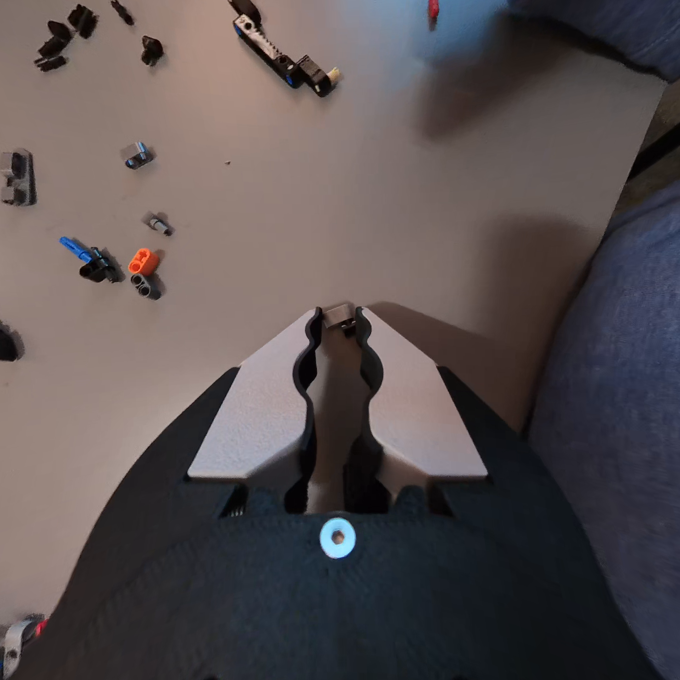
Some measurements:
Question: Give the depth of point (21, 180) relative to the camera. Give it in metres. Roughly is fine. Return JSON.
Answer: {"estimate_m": 0.17}

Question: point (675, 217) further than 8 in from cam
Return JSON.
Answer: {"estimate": false}

